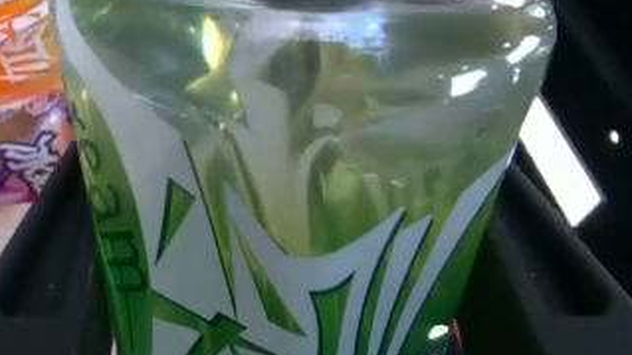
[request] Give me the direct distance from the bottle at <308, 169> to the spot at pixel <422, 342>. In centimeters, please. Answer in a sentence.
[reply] The estimated distance from the spot at pixel <422, 342> to the bottle at <308, 169> is 3.4 centimetres.
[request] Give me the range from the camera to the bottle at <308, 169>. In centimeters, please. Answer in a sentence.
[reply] By my estimate, the bottle at <308, 169> is 7.3 centimetres from the camera.
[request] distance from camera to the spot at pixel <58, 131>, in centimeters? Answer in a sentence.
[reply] The camera is separated from the spot at pixel <58, 131> by 31.8 centimetres.
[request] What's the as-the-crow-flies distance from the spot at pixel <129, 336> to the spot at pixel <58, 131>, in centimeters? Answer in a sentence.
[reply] The estimated distance from the spot at pixel <58, 131> to the spot at pixel <129, 336> is 25.6 centimetres.
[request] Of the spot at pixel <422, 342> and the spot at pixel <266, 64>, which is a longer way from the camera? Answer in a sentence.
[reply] Of the spot at pixel <422, 342> and the spot at pixel <266, 64>, the one with the larger depth is the spot at pixel <422, 342>.
